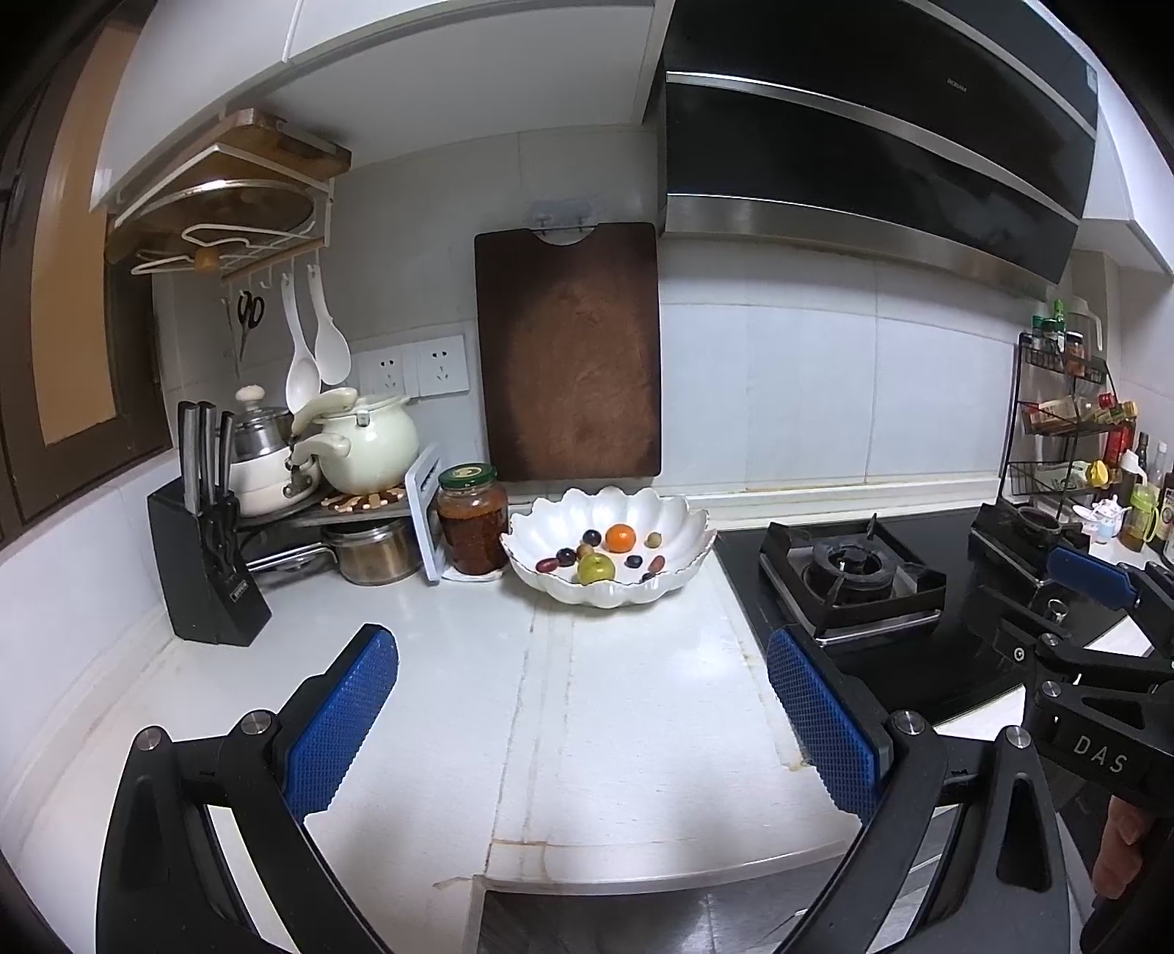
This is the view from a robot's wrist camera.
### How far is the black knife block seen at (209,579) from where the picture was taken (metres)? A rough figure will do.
It's 0.42 m away.

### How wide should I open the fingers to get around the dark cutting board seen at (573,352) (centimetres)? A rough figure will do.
I'd say 26 cm.

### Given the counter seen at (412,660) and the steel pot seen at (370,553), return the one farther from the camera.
Looks like the steel pot.

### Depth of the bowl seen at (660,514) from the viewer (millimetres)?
Roughly 685 mm from the viewpoint.

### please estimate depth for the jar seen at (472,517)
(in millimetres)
585 mm or so.

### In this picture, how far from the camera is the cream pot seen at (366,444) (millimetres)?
Maybe 558 mm.

